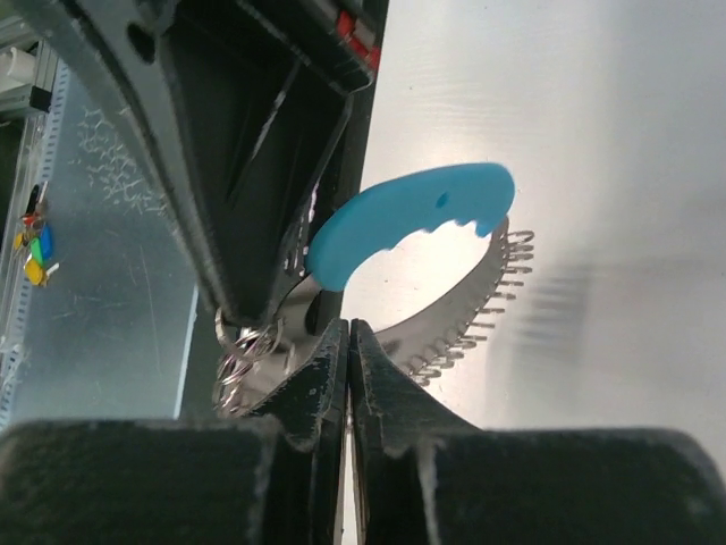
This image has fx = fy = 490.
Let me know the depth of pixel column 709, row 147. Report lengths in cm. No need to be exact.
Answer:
26cm
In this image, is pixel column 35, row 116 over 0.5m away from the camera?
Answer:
yep
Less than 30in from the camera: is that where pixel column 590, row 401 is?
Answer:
yep
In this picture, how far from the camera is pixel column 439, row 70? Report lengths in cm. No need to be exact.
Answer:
35cm
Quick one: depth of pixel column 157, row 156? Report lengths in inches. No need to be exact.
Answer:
5in
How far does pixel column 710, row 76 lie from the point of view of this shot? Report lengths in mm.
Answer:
263mm
